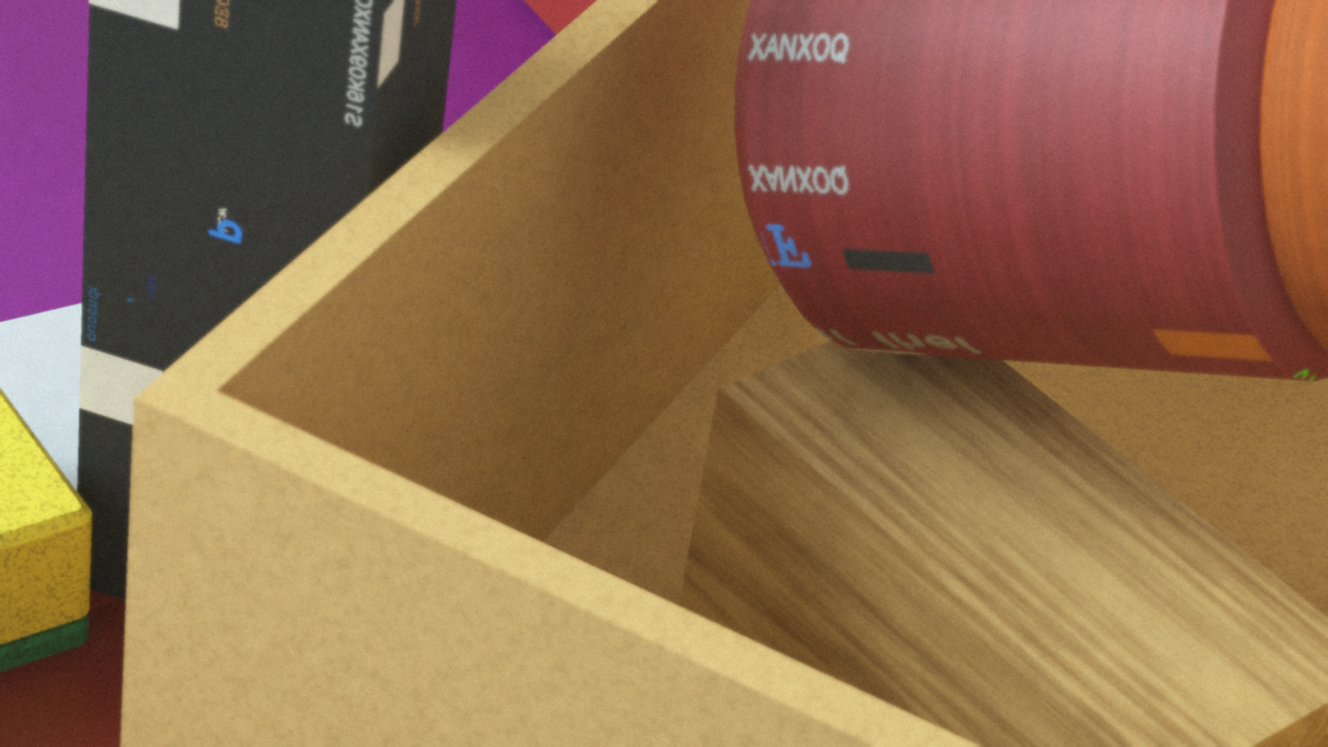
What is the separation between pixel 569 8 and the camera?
2.363 m

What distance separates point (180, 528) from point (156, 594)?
0.016 meters

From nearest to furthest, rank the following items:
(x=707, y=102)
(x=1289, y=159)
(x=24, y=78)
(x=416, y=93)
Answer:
(x=1289, y=159) < (x=416, y=93) < (x=707, y=102) < (x=24, y=78)

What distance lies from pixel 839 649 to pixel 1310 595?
133 millimetres

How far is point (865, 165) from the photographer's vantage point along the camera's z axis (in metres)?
0.520

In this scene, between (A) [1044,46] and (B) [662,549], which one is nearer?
(A) [1044,46]

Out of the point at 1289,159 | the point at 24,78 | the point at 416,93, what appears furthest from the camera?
the point at 24,78

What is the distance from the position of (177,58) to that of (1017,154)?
13.7cm

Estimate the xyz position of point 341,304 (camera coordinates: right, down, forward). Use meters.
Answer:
(-0.050, -0.011, 0.498)

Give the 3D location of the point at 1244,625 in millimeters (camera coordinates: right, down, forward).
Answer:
(95, 41, 531)

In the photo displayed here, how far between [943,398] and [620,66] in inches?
3.19

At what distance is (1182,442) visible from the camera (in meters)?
0.681

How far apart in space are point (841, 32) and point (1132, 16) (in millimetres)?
51

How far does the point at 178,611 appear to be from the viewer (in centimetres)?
48.6

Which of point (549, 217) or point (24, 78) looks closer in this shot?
point (549, 217)

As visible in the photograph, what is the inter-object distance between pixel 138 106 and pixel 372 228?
56mm

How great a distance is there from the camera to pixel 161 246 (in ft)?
1.811

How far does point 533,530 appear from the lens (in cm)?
62.2

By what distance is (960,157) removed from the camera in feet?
1.671

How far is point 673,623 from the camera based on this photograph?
0.444 meters

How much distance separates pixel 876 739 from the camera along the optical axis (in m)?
0.431

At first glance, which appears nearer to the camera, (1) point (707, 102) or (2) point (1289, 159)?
(2) point (1289, 159)

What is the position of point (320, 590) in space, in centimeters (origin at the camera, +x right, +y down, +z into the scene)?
(-5.0, 3.1, 46.8)
